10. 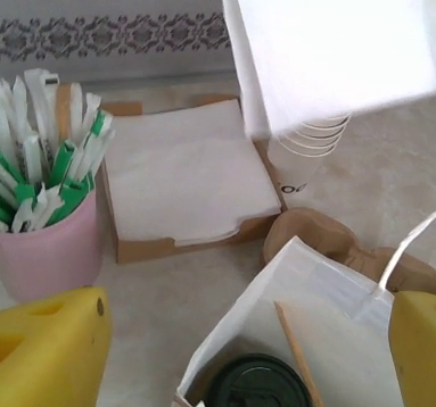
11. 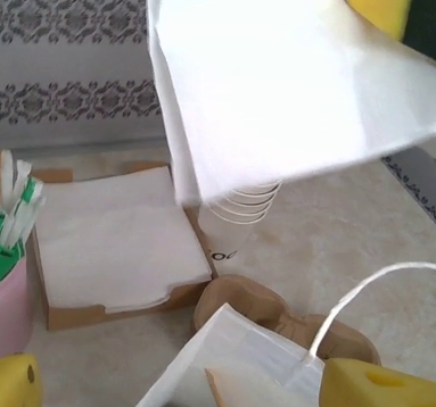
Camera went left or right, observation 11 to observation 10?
left
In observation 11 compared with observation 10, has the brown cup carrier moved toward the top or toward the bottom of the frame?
toward the bottom
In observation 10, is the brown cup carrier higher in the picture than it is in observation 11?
yes
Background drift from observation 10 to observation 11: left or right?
left
